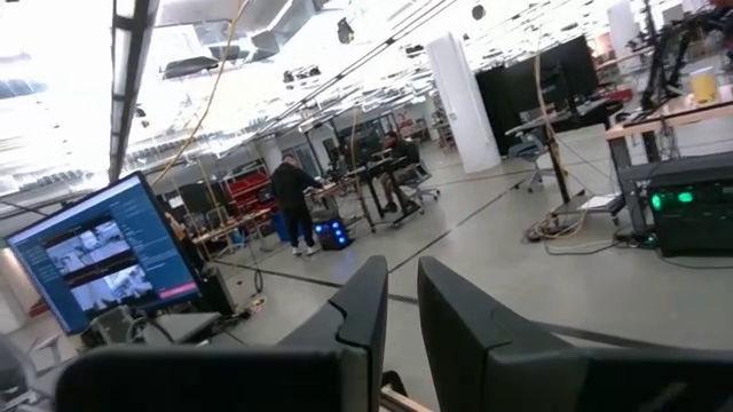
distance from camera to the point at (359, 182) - 5.85 meters.
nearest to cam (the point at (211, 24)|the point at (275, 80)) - The point at (211, 24).
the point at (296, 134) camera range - 5.82 meters.
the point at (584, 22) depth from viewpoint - 5.16 meters.
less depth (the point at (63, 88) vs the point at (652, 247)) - The point at (652, 247).
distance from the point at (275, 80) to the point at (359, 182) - 1.96 meters.
